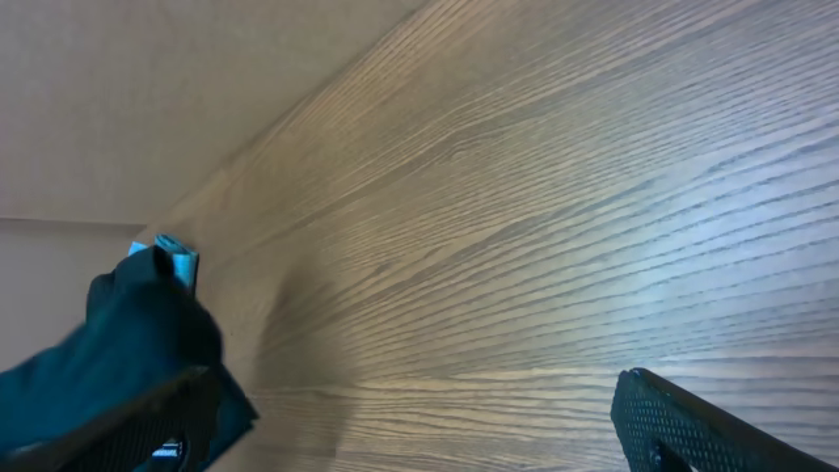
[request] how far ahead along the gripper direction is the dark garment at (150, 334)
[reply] approximately 20.9 cm
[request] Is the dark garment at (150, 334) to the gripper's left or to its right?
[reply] left
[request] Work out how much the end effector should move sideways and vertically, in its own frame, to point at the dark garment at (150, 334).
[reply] 22.1 cm left; 14.9 cm down
